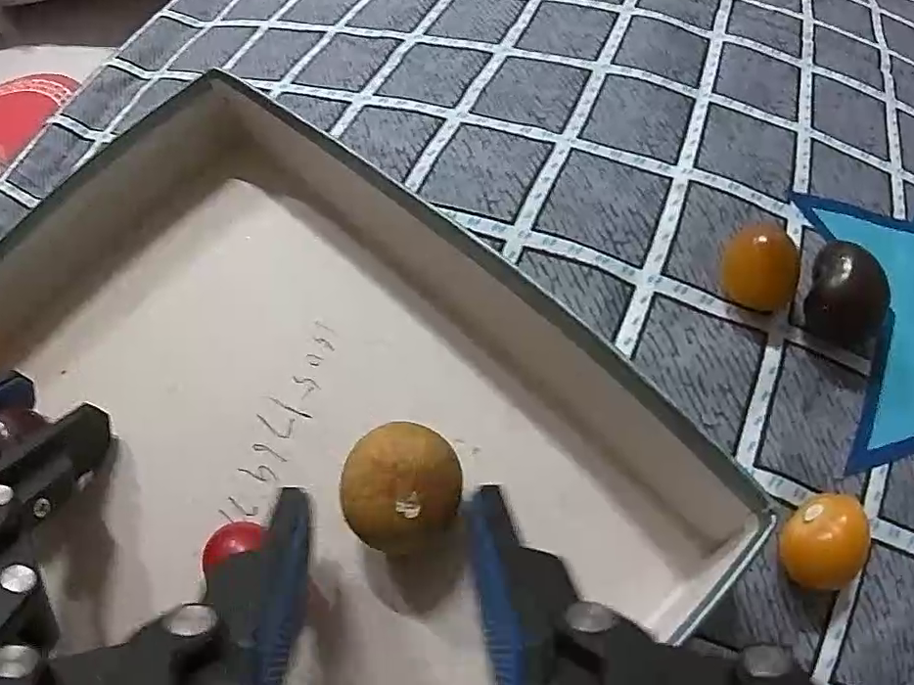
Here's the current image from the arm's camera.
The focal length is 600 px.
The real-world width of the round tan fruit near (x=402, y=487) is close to 1.0 in.
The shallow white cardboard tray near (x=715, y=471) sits 3.8 in from the camera.
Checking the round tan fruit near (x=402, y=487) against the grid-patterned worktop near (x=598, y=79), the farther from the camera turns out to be the grid-patterned worktop.
